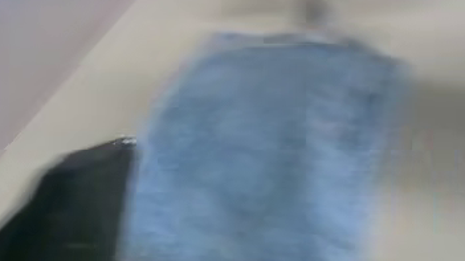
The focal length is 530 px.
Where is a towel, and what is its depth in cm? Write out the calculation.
Position in the image: (261, 147)
Edge pixels: (145, 133), (372, 190)
Apparent size = √((372 - 145)² + (190 - 133)²) = 234 px
True size ≈ 12.4 cm
Distance = focal length × true size / apparent size = 530 × 12.4 / 234 = 28.1 cm
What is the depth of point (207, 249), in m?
0.223
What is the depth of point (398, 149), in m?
0.262
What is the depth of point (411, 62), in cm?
31.4
